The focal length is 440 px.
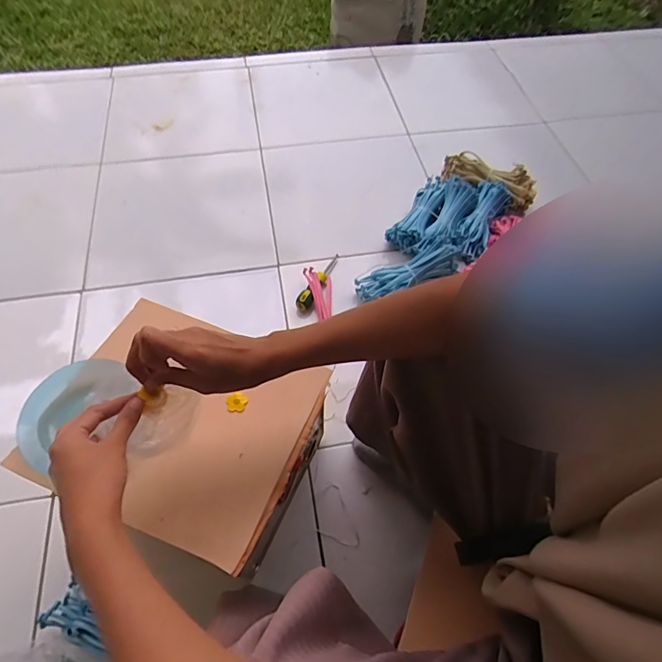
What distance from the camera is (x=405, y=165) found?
1.065m

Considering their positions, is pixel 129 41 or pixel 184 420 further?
pixel 129 41

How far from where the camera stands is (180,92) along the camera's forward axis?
4.131 ft

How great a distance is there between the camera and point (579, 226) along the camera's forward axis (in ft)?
4.477

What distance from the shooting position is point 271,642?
27.9cm

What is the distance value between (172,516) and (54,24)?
2150 mm

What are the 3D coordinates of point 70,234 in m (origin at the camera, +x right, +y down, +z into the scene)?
(-0.608, -0.225, 1.018)

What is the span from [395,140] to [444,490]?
2.990ft

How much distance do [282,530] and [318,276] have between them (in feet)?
1.516

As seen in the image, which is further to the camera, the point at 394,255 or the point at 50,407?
the point at 394,255

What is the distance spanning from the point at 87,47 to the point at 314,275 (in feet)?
5.243

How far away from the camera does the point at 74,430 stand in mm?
348

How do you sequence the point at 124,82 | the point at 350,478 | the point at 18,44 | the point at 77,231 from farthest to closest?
the point at 18,44, the point at 124,82, the point at 77,231, the point at 350,478

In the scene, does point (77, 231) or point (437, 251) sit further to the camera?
point (77, 231)

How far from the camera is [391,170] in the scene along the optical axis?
3.511 feet

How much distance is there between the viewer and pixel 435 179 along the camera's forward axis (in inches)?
37.84

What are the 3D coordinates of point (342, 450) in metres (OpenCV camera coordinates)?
(0.019, 0.195, 0.715)

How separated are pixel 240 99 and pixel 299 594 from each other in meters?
1.342

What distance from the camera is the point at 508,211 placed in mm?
959

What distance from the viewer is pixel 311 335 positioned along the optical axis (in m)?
0.386

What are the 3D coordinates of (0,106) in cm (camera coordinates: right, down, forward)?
(-90.7, -61.8, 120.0)

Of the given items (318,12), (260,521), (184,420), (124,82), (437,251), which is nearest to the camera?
(184,420)

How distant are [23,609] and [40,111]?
124.9 cm
